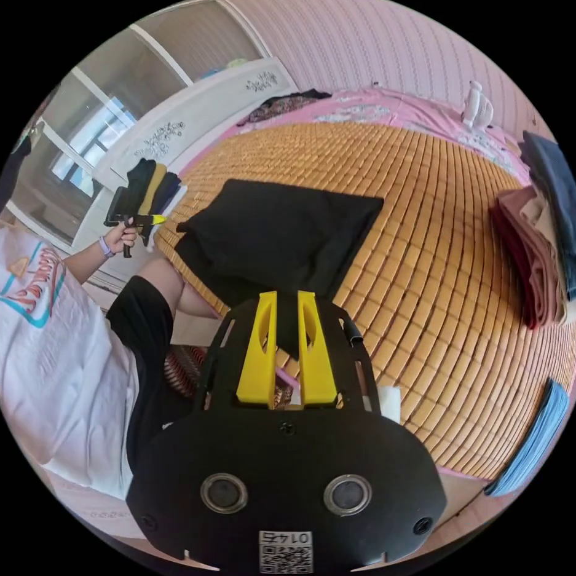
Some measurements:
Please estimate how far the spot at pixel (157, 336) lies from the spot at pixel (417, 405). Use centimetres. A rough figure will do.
56 centimetres.
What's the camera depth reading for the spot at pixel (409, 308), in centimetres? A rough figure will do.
22 centimetres.
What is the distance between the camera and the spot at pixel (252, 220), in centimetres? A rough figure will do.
39 centimetres.
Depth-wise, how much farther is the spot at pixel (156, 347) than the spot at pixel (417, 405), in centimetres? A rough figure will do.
18 centimetres.
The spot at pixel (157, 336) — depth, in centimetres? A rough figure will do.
36 centimetres.
